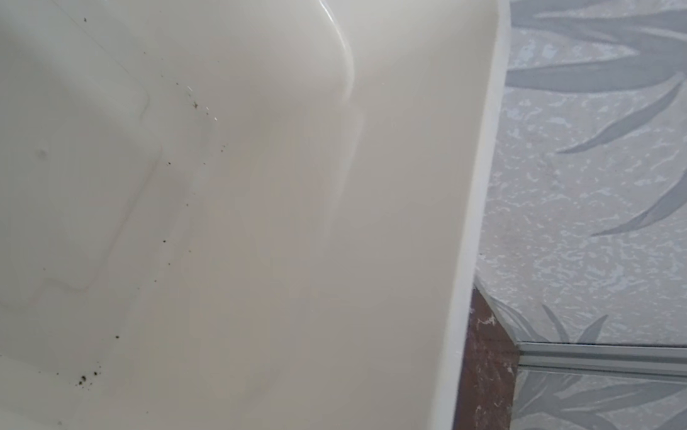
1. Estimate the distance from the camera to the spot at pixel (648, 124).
Around 0.434 metres
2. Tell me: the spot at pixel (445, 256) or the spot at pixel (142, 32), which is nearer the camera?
The spot at pixel (445, 256)
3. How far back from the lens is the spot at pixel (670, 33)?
Around 0.378 metres
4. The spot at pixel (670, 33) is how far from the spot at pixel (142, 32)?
Around 0.377 metres
